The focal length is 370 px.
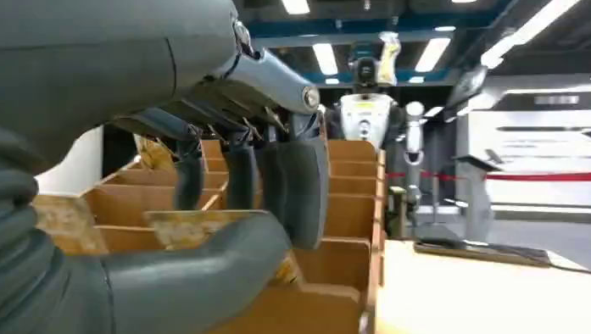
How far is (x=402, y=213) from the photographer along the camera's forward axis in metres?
2.12

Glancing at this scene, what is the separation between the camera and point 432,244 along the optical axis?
1.756ft

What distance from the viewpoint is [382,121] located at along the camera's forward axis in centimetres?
196.7

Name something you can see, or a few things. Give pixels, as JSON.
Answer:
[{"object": "card", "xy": [196, 222]}]

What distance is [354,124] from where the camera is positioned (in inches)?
79.22

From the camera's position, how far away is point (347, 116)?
80.50 inches

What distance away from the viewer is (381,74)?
2010mm
